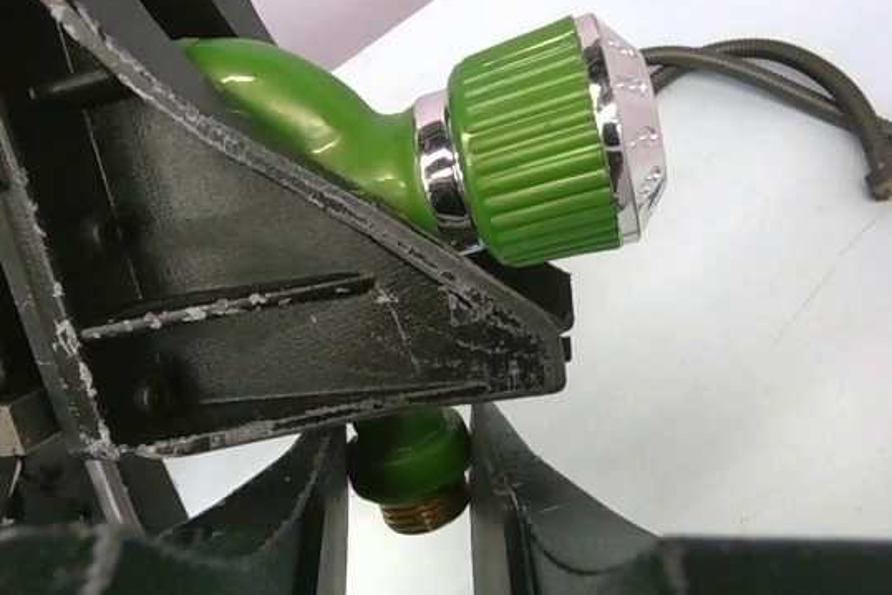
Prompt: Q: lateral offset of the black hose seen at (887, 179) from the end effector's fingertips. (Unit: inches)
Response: right: 11.0 inches

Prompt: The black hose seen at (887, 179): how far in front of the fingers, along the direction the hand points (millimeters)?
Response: approx. 233 millimeters

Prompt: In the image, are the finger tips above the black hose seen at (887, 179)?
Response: no

